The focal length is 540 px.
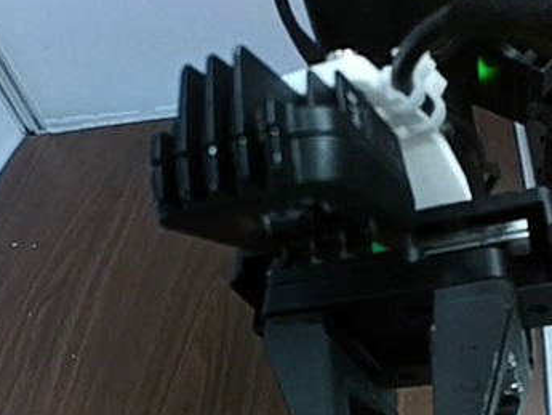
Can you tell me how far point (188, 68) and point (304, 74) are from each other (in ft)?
0.067

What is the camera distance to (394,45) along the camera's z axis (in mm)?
166

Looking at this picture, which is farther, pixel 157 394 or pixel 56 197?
pixel 56 197

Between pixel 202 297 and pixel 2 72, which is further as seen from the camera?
pixel 2 72

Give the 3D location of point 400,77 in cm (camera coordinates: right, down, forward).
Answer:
(2.3, -2.4, 9.6)

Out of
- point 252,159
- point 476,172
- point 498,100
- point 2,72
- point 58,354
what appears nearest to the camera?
point 252,159

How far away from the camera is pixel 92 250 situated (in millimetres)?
561

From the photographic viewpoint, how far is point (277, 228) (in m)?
0.096

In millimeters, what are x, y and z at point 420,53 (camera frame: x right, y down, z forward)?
(25, -27, 89)

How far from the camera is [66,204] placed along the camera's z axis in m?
0.635

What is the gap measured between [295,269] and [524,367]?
0.250 feet

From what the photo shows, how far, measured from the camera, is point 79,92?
0.786 m

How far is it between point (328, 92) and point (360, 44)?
89 mm

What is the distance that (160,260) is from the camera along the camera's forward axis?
1.720ft

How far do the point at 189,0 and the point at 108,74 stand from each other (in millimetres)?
187

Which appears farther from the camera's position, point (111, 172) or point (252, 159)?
point (111, 172)

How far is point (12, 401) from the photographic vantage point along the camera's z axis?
0.447 m

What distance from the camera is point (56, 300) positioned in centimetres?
52.4

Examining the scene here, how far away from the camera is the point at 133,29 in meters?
0.686

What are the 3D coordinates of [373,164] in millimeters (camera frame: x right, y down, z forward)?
(16, -7, 90)

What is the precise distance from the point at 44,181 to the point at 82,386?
341 millimetres

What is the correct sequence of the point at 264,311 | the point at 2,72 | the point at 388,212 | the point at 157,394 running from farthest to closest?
the point at 2,72 > the point at 157,394 > the point at 264,311 > the point at 388,212

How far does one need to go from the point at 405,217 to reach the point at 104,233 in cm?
51.8
